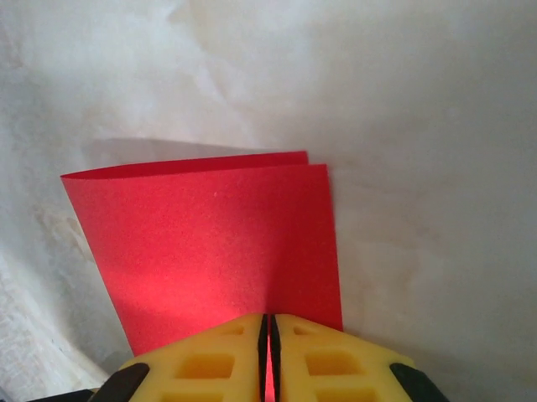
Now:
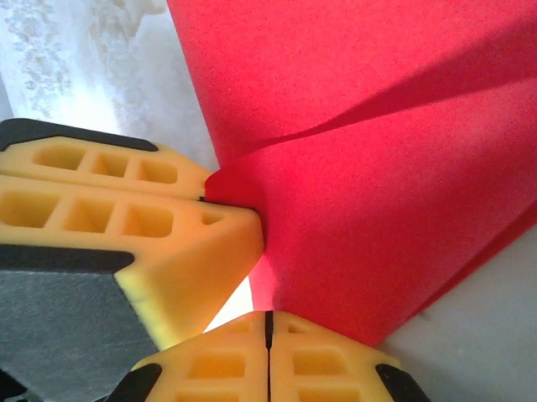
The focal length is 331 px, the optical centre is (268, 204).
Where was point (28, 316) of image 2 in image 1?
out of view
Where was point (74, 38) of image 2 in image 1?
[9, 201]
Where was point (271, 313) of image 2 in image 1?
on the gripper
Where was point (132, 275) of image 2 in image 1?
out of view
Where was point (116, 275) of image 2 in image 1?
out of view
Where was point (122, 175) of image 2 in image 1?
out of view
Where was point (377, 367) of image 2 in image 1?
on the gripper
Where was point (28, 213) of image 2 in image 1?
out of view
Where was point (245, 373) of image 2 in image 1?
on the gripper
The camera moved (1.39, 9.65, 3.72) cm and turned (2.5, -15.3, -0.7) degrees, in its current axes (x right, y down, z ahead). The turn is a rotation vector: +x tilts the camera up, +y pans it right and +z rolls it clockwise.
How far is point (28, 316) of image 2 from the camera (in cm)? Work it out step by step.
Match in image 1: out of view, so can't triangulate
Depth ≈ 6.0 cm
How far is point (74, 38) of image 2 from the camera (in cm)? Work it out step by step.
Match in image 1: (9, 201)
Lens distortion: small
Without the rotation = (9, 201) rotated by (-2.5, 15.3, 0.7) degrees = (129, 213)
Shift in y = 213 − 38 = 175 px
Pixels from centre = 213 − 204 = 9 px
Depth = (focal length × move down − pixels from centre × move ahead) ÷ shift = (331 × 9.65 − 9 × 3.72) ÷ 175 = (3194.15 − 33.48) ÷ 175 = 3160.67 ÷ 175 = 18.1 cm
